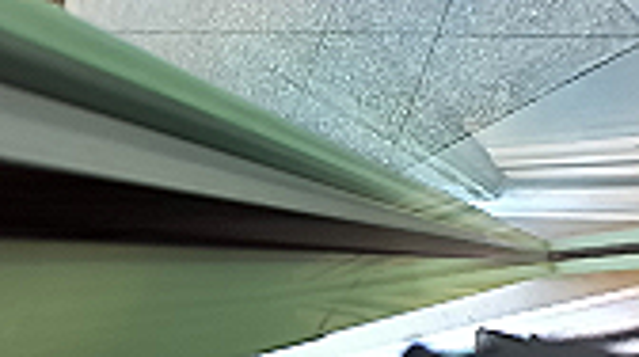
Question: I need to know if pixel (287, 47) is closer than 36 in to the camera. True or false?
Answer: False

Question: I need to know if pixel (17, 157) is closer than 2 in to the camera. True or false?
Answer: False

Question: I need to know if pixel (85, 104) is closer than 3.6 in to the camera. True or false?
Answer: False

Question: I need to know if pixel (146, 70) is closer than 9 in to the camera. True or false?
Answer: True

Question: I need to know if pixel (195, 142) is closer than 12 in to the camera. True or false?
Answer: True

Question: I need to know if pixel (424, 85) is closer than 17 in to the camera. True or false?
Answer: False

